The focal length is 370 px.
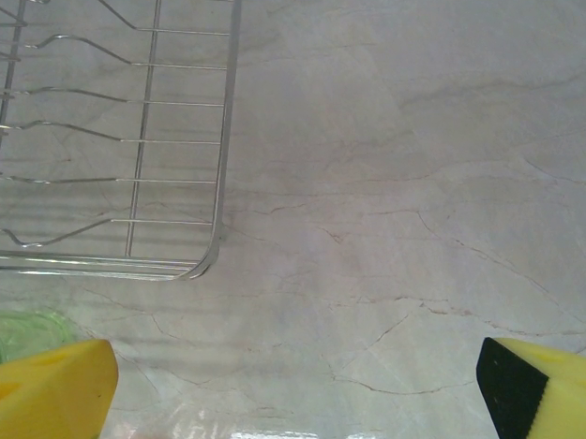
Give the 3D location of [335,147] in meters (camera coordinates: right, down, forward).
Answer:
(0.034, -0.057, 0.294)

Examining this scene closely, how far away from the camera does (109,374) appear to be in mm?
91

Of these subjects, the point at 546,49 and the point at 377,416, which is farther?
the point at 546,49

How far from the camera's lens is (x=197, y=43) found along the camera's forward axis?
12.21 inches

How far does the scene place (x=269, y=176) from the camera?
0.291m

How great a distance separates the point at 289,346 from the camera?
0.888 feet

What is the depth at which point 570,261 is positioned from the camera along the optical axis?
27.6 cm

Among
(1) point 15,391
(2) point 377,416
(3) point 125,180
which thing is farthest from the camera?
(3) point 125,180

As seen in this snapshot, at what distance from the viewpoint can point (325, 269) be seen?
27.9 cm

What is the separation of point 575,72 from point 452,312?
0.728ft

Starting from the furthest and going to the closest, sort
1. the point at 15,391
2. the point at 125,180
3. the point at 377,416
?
the point at 125,180
the point at 377,416
the point at 15,391

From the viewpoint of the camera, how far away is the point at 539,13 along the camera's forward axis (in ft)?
1.013

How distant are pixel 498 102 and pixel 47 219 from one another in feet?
1.227

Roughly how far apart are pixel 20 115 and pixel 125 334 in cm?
20.3

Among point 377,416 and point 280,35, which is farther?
point 280,35

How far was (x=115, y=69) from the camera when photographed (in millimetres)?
308

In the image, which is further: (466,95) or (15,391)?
(466,95)

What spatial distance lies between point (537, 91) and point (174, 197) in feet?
1.002

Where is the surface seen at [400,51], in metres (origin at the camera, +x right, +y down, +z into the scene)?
(0.090, -0.140, 0.305)

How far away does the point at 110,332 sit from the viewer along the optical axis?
10.81 inches

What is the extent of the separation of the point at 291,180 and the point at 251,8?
156mm

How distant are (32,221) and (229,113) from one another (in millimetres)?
179

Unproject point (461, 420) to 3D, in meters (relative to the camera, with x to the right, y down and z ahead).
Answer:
(0.120, 0.143, 0.260)
